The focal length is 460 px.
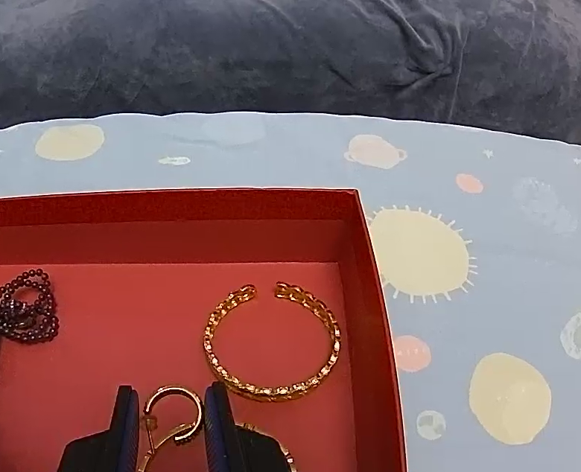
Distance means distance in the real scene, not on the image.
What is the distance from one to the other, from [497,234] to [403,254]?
0.069 meters

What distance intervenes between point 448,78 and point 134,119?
57.6 centimetres

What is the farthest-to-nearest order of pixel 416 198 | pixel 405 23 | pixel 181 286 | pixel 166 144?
1. pixel 405 23
2. pixel 166 144
3. pixel 416 198
4. pixel 181 286

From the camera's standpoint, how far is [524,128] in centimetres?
77.4

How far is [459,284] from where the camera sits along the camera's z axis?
23.2 cm

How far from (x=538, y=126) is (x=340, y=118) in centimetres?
64.1

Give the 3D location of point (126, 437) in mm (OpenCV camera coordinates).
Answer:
(-33, 42, 86)

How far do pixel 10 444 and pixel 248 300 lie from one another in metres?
0.126

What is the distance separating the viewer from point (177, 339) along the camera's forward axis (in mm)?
196

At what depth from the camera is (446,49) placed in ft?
2.232

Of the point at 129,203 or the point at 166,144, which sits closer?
the point at 129,203

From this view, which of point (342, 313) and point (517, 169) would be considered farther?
point (517, 169)

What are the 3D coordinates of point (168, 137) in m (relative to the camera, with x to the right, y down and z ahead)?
(-0.080, -0.068, 0.300)

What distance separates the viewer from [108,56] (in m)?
0.641

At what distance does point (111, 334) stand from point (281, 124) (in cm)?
18.7

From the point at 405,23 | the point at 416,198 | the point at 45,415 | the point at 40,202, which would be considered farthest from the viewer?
the point at 405,23

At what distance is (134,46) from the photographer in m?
0.641

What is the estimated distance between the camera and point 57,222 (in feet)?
0.648

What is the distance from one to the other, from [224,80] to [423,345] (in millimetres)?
591

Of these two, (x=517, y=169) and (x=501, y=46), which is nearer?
(x=517, y=169)

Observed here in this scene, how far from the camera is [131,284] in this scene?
214mm

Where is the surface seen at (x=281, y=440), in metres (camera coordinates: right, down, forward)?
(-0.001, 0.079, 0.169)

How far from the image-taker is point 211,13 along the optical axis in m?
0.642
